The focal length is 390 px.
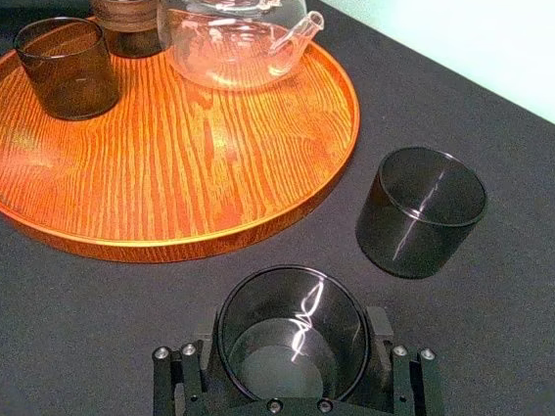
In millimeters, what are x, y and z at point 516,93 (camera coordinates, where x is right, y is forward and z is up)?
(247, 394, 119)

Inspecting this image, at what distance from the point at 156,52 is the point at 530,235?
1.244 ft

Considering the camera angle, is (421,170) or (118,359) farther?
(421,170)

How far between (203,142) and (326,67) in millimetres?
165

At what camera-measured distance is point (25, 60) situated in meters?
0.282

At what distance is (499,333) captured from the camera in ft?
0.749

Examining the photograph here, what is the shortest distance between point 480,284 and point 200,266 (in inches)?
7.13

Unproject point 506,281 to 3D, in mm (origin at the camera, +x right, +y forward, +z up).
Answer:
(151, 252, -48)

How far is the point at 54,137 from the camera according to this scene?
0.308 metres

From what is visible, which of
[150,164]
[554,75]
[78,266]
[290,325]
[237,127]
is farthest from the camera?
[554,75]

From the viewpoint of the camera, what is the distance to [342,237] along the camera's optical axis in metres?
0.267

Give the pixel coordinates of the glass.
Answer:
(293, 326)

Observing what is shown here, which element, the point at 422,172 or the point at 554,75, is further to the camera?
the point at 554,75

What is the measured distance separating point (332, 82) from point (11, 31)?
1.174 feet

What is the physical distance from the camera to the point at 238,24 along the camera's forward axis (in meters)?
0.318

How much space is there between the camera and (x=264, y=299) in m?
0.193

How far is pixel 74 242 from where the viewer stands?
0.758 feet

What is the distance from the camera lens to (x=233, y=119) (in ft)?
1.109
